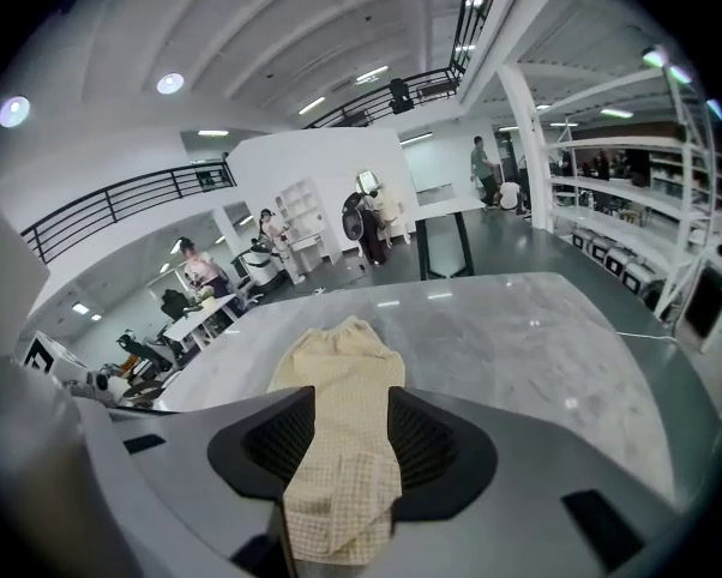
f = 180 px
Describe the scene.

A gripper with two black fingers is over a glossy, marbled grey table, with a pale yellow checked piece of fabric between the fingers. Behind it is a large white indoor space with several people, white shelving and a dark green floor. A black-railed balcony runs along the upper level.

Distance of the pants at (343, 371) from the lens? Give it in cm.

26.5 cm.

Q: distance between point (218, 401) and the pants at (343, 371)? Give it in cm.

32.7 cm.

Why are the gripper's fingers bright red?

They aren't red; they're black.

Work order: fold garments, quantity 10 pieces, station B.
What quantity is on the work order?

10 pieces

